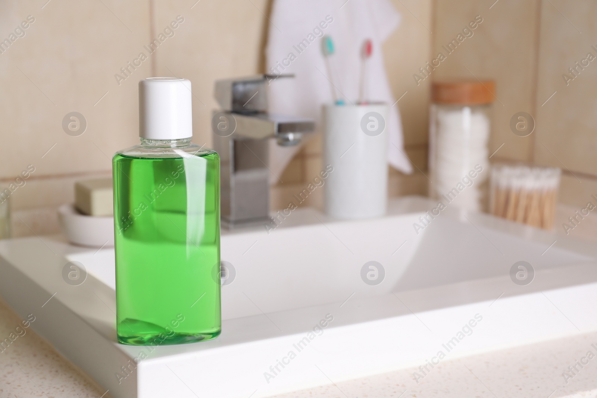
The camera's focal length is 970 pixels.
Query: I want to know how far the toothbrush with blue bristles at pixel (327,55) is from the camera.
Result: 968mm
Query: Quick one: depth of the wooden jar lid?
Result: 981mm
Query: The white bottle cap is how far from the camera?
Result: 639mm
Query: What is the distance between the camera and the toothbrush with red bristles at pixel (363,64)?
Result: 1017mm
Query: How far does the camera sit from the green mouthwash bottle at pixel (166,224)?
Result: 643mm
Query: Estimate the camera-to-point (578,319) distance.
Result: 748mm
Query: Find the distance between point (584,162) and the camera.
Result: 968mm
